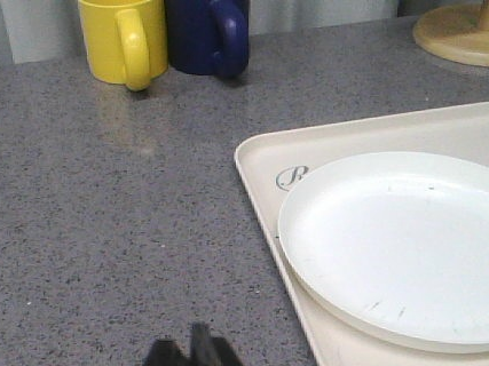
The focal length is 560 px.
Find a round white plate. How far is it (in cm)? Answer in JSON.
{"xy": [424, 248], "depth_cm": 37.7}
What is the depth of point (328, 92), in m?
0.554
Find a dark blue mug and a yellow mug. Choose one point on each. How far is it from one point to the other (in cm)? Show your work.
Dark blue mug: at (205, 29), depth ≈ 55.9 cm
Yellow mug: at (124, 31), depth ≈ 52.7 cm
Difference in the image plane ≈ 7.8 cm
Depth difference = 55.9 - 52.7 = 3.2 cm
Straight-line distance = √(difference in the image plane² + depth difference²) = √(7.8² + 3.2²) = 8.4 cm
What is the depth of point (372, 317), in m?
0.336
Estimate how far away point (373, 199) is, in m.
0.420
